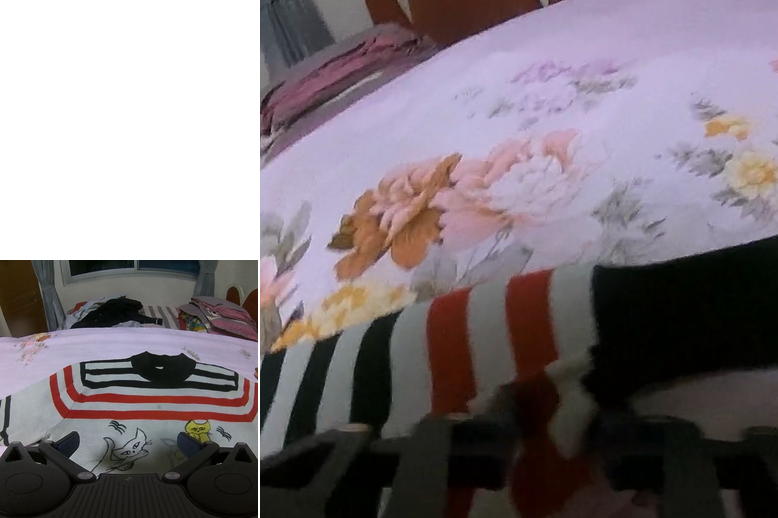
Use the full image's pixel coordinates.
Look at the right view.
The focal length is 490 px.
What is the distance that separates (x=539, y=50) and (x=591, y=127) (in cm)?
18.8

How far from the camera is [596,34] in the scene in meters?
0.440

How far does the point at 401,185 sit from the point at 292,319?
119 mm

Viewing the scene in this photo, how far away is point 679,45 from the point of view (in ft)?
1.205

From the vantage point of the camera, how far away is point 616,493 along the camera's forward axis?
13.1 centimetres

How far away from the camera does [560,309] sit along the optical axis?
0.567 feet

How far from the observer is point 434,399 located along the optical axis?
0.564 feet

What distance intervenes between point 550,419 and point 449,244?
140mm

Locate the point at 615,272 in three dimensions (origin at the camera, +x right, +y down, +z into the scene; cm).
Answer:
(3.5, 0.5, 17.4)

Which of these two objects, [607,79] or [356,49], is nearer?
[607,79]

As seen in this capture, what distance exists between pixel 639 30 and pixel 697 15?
6.4 cm

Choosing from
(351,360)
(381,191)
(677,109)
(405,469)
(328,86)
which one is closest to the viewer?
(405,469)

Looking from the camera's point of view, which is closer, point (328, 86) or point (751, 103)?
point (751, 103)

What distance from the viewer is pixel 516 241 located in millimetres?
242

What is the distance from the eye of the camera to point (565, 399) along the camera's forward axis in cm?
14.5

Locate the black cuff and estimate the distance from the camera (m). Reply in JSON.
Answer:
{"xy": [708, 308], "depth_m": 0.155}

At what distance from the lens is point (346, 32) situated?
168.3 centimetres

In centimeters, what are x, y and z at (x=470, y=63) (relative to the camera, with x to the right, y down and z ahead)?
(-5.2, -20.0, 47.7)
